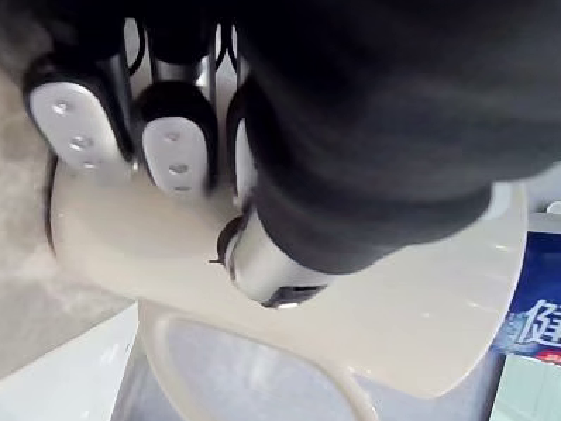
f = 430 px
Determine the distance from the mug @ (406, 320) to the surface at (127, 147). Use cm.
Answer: ~9.8 cm.
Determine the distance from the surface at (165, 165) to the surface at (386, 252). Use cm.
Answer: ~5.8 cm.
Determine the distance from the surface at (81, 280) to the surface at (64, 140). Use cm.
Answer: ~9.7 cm.
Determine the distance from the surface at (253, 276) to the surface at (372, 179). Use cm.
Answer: ~5.2 cm.
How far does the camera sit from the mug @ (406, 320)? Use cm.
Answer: ~13.7 cm.
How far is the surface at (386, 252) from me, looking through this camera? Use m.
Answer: ~0.081 m.
